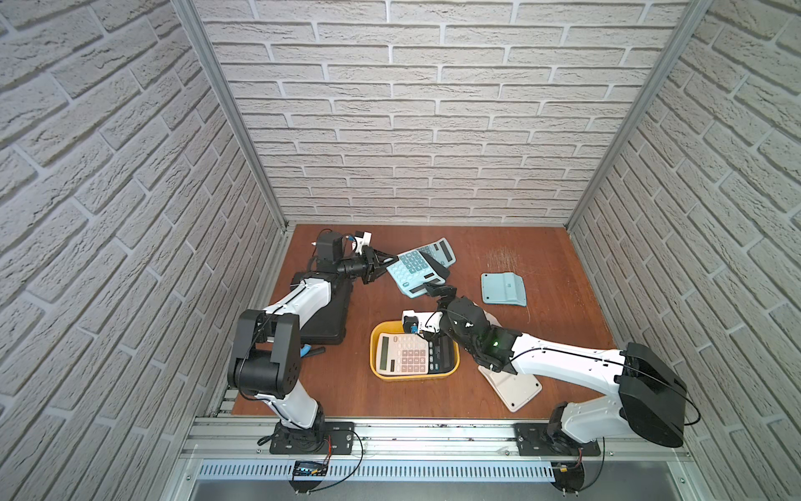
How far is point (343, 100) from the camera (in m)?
0.889
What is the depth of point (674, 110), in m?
0.779
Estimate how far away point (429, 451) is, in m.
0.744
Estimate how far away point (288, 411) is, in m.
0.555
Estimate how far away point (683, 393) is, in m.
0.459
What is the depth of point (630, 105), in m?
0.895
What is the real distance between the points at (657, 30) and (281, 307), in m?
1.089
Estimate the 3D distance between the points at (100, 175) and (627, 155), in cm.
130.8
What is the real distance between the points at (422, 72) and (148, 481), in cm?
116.0
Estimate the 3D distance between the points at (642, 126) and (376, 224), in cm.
93.7
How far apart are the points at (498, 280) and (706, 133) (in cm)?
63.2
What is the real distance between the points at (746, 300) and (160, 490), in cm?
131.0
